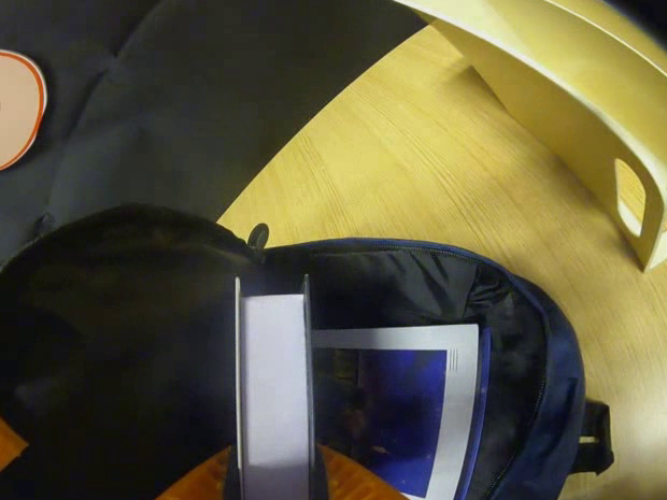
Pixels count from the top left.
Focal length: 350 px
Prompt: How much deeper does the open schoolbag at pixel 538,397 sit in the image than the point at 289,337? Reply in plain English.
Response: From the viewpoint, the open schoolbag at pixel 538,397 is farther than the point at 289,337 by approximately 50 mm.

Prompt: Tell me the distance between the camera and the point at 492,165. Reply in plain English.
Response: The distance from the camera to the point at 492,165 is 298 mm.

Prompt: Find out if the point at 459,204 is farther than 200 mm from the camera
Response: yes

